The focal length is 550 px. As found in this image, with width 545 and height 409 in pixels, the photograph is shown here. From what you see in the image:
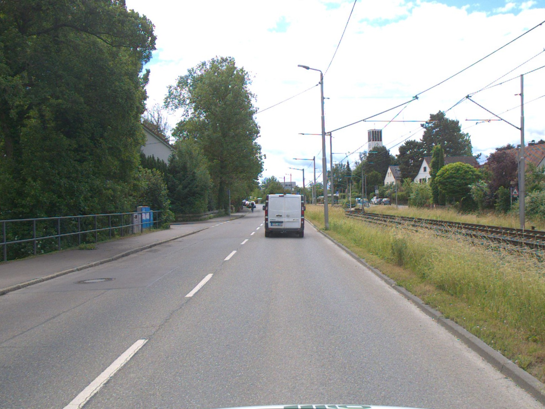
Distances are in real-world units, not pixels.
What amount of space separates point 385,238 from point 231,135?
5882cm

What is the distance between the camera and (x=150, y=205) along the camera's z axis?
36.1 meters

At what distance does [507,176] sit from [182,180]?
31.4 metres

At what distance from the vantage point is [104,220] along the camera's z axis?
2625 cm

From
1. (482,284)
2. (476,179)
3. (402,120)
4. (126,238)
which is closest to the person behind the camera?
(482,284)

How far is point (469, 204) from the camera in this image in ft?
222

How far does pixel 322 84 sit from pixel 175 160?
26855 mm

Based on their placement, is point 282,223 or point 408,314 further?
point 282,223

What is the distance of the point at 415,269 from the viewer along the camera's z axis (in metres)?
11.2

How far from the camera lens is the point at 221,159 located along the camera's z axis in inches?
2808

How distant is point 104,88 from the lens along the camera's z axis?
19.5 m

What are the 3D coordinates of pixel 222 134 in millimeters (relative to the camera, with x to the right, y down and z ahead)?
(-6490, -8654, 71447)

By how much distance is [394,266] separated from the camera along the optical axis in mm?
12527

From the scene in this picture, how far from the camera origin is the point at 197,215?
54.8 metres

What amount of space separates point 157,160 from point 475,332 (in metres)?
58.6

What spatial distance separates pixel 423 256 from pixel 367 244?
22.0 feet

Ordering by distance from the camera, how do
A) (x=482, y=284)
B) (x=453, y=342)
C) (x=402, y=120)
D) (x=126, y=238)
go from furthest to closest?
(x=402, y=120) > (x=126, y=238) > (x=482, y=284) > (x=453, y=342)

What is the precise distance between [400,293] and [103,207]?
19.8 meters

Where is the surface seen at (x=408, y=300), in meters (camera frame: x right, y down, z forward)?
(2.22, 1.48, 8.85)

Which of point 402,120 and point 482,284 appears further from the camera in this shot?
point 402,120

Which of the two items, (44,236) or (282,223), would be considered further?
(282,223)

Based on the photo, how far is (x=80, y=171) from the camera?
74.0ft

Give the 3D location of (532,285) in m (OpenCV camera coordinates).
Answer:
(3.24, 0.96, 6.73)
